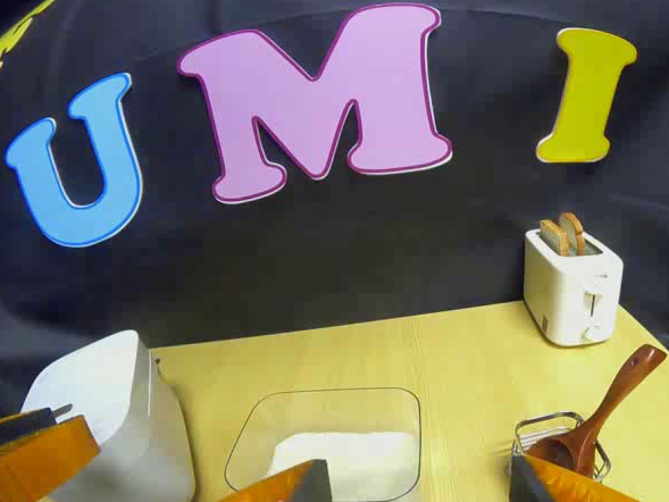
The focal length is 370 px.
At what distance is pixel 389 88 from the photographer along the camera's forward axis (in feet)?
1.492

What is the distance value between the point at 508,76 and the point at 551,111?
10.5 centimetres

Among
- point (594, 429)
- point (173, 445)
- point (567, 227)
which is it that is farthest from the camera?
point (567, 227)

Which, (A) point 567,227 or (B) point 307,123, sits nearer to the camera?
(B) point 307,123

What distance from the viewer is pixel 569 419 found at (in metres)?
0.300

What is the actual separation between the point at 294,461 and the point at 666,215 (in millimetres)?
831

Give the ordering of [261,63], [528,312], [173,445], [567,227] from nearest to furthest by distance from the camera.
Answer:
[173,445] → [261,63] → [567,227] → [528,312]

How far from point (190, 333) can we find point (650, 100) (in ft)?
3.533

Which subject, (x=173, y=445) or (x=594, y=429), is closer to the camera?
(x=594, y=429)

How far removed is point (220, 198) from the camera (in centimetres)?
54.2

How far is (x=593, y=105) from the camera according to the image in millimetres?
461

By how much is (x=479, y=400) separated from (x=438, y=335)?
19.7cm

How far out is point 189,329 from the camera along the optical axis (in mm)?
736

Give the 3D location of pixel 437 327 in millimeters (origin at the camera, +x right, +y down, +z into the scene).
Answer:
(195, 164, 657)

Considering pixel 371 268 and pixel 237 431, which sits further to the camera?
pixel 371 268

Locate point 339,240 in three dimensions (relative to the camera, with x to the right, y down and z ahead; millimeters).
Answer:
(7, -21, 615)

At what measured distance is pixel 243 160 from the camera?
507 mm

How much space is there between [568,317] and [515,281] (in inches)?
8.04

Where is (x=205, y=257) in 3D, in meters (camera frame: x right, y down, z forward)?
(-0.228, 0.005, 0.616)

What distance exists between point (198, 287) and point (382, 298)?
14.06 inches

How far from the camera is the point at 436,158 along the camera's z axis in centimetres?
52.0

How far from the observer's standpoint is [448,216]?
23.52 inches

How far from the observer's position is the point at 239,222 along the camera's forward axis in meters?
0.577
